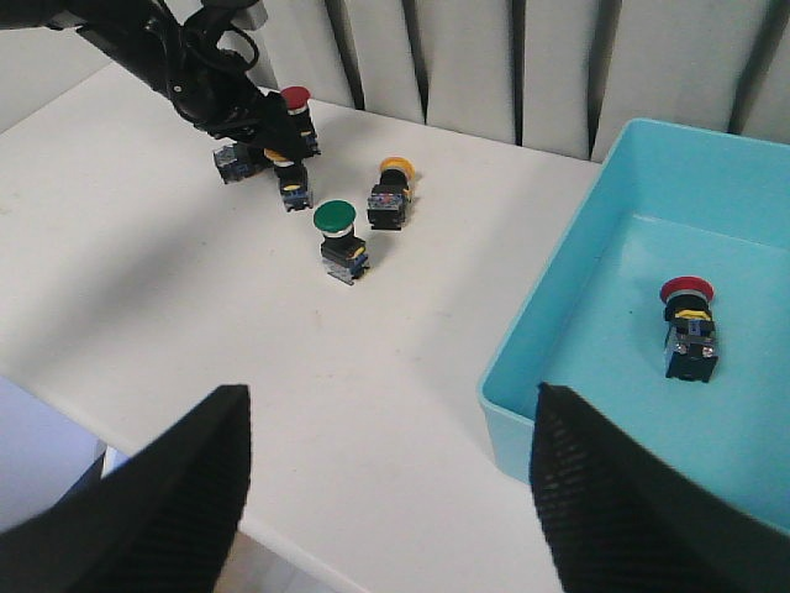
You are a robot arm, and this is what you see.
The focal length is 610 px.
### Would the green button at (336, 215) go between two walls 2 centimeters apart? Return a boolean.
false

### What's the range from the camera to the box at (684, 200)? Answer in a sentence.
The camera is 54.9 centimeters from the box at (684, 200).

